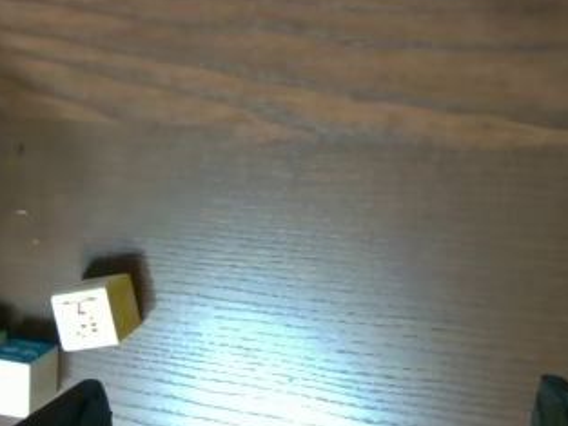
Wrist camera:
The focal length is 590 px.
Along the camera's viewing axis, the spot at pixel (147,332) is 327 millimeters out.
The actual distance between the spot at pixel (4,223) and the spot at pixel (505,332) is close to 275 millimeters.
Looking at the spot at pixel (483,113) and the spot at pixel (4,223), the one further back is the spot at pixel (4,223).
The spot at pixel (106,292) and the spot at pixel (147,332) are 43 millimeters apart.
